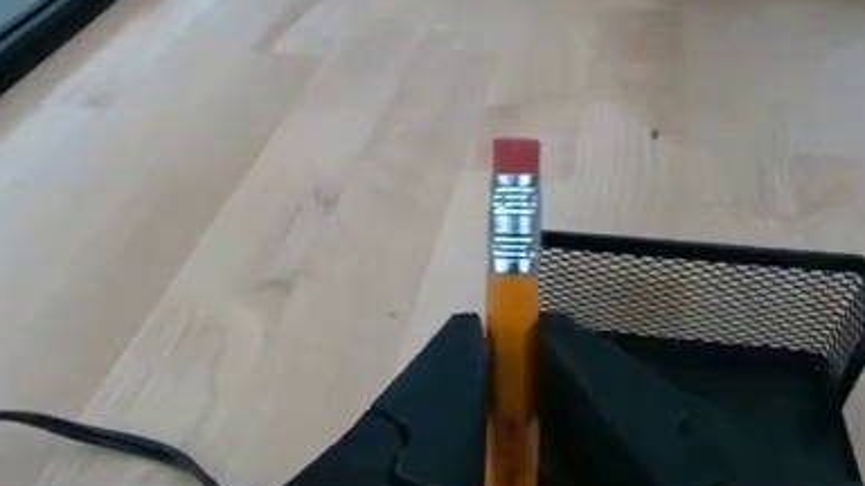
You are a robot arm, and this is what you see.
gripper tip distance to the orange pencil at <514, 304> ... 8 mm
